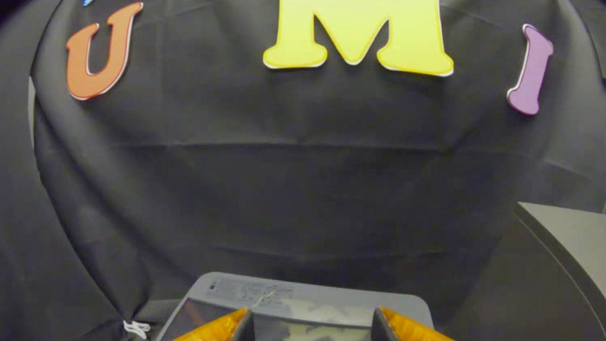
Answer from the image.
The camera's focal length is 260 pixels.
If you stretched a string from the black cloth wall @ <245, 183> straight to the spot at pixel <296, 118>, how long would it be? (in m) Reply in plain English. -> approx 0.152 metres
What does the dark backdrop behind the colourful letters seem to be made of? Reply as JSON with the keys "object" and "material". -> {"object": "dark backdrop", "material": "fabric"}
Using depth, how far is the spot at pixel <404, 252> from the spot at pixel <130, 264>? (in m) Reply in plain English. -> Straight line: 0.643 metres.
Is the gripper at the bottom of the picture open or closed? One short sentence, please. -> The gripper is open, with a clear gap between its two fingers.
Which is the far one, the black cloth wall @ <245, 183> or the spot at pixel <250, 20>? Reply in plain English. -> The black cloth wall @ <245, 183> is the more distant one.
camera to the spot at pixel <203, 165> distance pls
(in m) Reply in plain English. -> About 0.432 metres.
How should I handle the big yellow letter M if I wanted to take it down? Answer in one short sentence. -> Hold it by its edges and ease it off slowly so that neither it nor the backing gets damaged.
